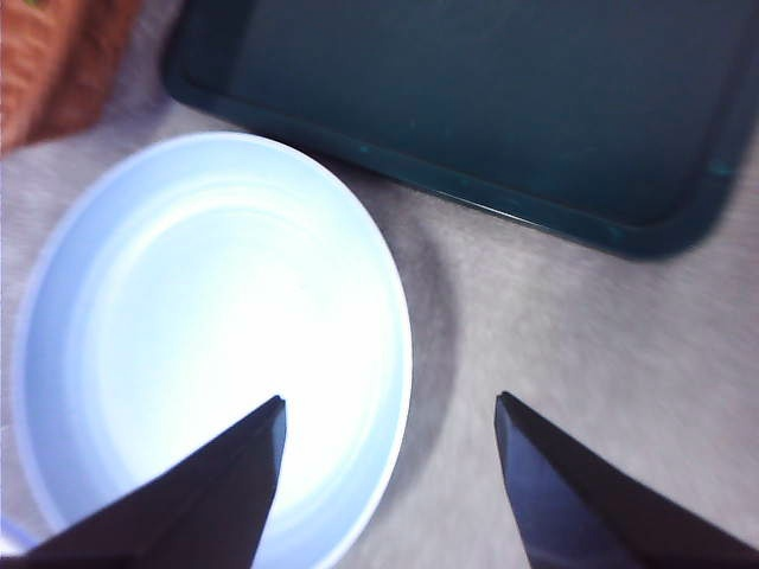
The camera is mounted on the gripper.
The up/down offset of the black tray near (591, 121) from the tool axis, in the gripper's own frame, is 5.5 cm up.
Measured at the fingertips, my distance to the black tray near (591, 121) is 14.7 cm.
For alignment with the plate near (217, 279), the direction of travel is left.
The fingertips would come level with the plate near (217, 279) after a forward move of 13.6 cm.
